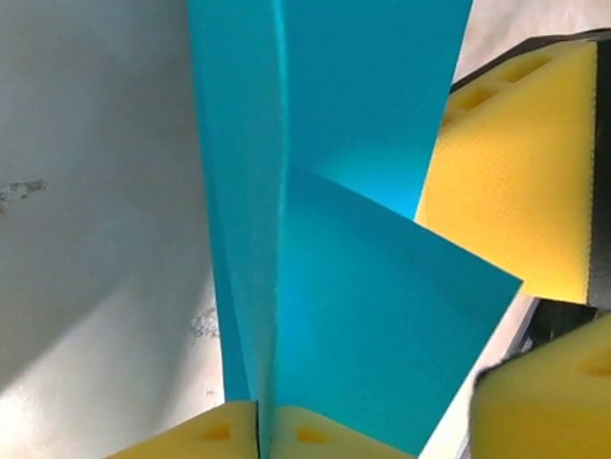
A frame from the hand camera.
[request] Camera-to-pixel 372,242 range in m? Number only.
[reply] 0.110
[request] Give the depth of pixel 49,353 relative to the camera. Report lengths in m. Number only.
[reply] 0.107
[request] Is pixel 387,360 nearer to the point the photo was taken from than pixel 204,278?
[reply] yes
